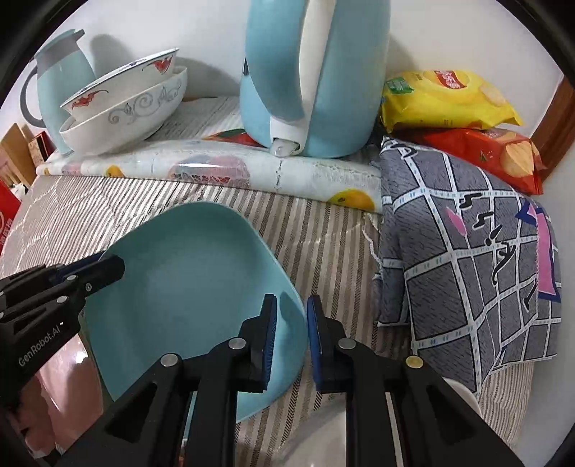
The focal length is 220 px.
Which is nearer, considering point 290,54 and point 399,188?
point 290,54

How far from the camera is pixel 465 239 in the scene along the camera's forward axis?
0.121m

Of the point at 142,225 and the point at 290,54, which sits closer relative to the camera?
the point at 290,54

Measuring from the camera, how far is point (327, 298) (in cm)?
15.1

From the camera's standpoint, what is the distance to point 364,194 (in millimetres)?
164

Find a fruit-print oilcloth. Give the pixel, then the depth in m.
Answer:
(223, 169), 0.167 m

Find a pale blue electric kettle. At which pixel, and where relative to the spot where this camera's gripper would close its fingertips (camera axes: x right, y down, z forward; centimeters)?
(316, 72), offset (1.7, -16.1, -0.5)

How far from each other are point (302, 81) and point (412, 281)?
154 mm

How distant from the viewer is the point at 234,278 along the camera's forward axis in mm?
148

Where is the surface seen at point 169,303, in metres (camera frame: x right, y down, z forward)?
(-0.089, 0.042, 0.140)

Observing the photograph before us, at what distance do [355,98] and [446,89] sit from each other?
12.5 cm

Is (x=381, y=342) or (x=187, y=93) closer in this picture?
(x=381, y=342)

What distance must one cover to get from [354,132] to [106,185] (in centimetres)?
27.9

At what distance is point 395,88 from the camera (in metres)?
0.172

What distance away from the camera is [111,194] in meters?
0.183

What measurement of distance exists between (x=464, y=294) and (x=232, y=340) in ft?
0.391

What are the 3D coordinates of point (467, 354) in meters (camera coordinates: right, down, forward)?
(0.096, 0.060, 0.082)

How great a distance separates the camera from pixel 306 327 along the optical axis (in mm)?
116

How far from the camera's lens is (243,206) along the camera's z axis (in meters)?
0.181
